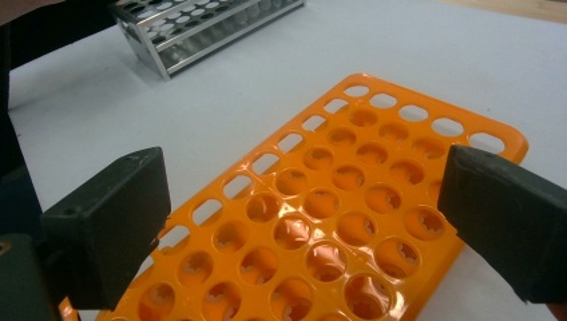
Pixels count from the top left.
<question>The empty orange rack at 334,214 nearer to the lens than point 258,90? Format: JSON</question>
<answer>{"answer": true}</answer>
